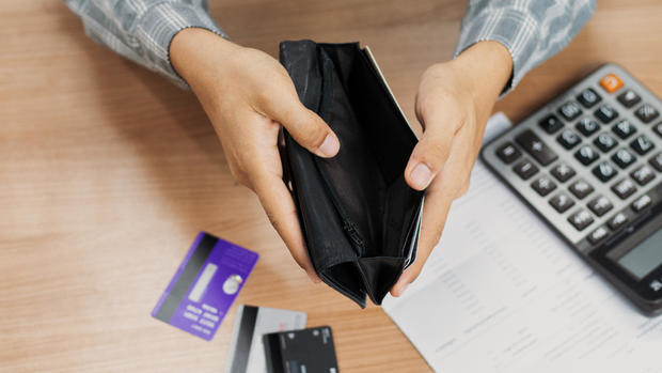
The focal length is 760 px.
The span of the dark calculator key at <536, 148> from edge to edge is 0.015 m.
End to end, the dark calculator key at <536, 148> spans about 0.037 m.
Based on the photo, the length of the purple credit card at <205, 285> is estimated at 0.083 m.
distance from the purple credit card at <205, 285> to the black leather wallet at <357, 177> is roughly 0.166 m
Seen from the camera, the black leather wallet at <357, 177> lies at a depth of 0.564 m.
